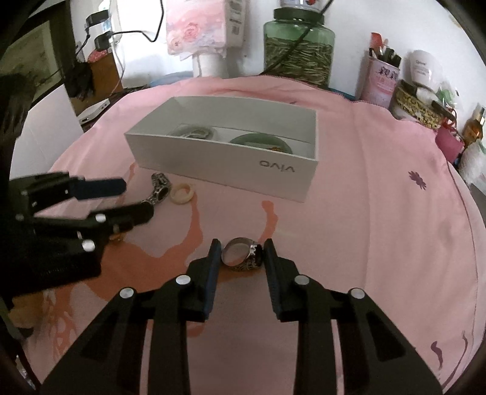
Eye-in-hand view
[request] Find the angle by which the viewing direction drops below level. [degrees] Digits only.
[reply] 52
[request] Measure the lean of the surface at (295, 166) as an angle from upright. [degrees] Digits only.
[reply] 4
